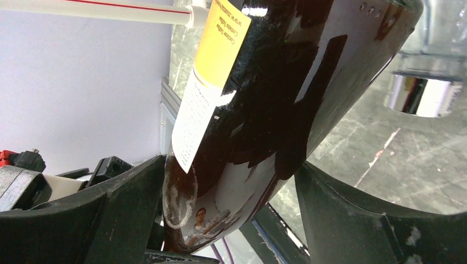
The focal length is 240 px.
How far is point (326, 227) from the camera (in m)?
0.089
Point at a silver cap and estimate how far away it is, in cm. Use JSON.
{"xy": [421, 96], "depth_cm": 13.0}
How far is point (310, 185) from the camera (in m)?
0.110
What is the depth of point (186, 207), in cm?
11.9
